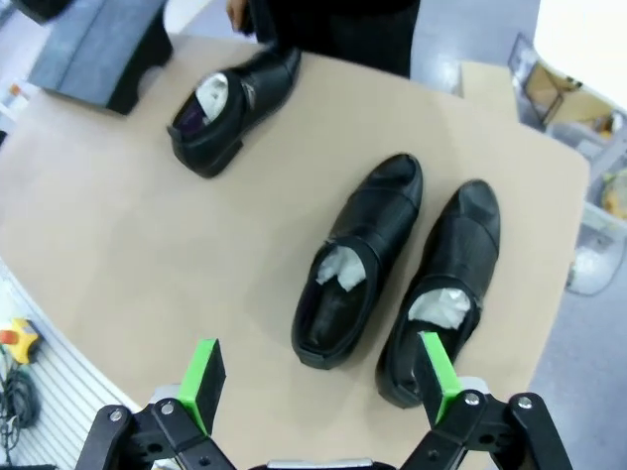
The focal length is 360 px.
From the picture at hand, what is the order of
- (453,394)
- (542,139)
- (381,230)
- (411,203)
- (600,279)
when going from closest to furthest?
1. (453,394)
2. (381,230)
3. (411,203)
4. (542,139)
5. (600,279)

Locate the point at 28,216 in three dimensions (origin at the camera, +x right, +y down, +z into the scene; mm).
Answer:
(-579, -40, 567)

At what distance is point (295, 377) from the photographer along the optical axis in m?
0.399

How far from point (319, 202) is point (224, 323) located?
19.5cm

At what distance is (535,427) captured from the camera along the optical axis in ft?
0.262

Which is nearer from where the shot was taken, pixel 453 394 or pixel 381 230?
pixel 453 394

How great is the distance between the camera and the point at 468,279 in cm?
31.2

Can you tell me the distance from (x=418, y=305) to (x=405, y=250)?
0.341 feet

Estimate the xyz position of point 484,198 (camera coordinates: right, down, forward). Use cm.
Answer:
(20.2, -4.3, 39.2)

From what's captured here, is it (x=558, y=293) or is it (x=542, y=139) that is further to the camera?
(x=542, y=139)

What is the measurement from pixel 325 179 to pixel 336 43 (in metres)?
0.321

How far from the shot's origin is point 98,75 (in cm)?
53.9

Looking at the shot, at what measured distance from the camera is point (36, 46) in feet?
7.149

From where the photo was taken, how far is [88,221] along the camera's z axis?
0.525 meters

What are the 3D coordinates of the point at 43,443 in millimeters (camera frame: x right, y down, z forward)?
(-624, 477, 553)

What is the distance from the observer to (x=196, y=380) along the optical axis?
0.114 m

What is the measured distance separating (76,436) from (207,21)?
7.672 ft

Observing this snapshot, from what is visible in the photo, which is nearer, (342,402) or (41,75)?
(342,402)

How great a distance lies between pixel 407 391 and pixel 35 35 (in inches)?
151.10

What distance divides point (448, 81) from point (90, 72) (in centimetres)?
149.5

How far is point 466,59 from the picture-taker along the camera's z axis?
154.3 cm

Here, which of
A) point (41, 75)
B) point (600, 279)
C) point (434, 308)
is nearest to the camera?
point (434, 308)

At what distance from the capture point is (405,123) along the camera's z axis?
0.472 metres
